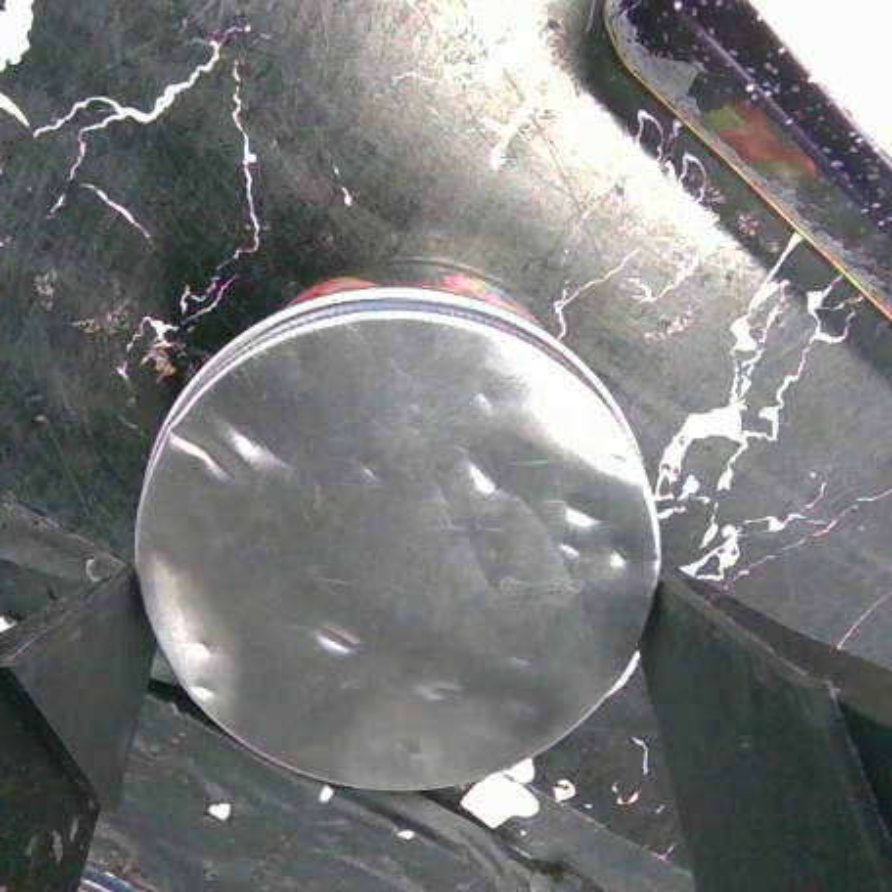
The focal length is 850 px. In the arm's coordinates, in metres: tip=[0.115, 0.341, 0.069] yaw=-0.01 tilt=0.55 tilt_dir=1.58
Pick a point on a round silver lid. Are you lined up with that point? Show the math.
Round silver lid: pixel (398, 533)
Going straight down, the gripper lands at: (397, 586)
Offset right in the image ≈ 0.001 m
Offset up in the image ≈ 0.017 m
Image right, in the arm's axes = (cos(yaw), sin(yaw)) = (cos(-0.01), sin(-0.01)) = (1.000, -0.010)
Image up, in the arm's axes = (-sin(yaw), cos(yaw)) = (0.010, 1.000)
Move = offset right * image right + offset up * image up = 0.001 * (1.000, -0.010) + 0.017 * (0.010, 1.000) = (0.001, 0.017) m
Target = tip + move = (0.115, 0.341) + (0.001, 0.017) = (0.116, 0.358) m
Distance to move = sqrt(0.001^2 + 0.017^2) = 0.017 m
Lined up (within 0.02 m)? 0.017 < 0.02, so yes
